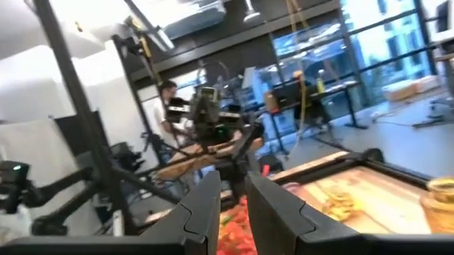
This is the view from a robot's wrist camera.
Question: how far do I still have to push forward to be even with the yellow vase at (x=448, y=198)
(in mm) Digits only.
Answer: 191

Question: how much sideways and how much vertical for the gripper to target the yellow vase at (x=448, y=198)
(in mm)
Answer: right by 296 / down by 134

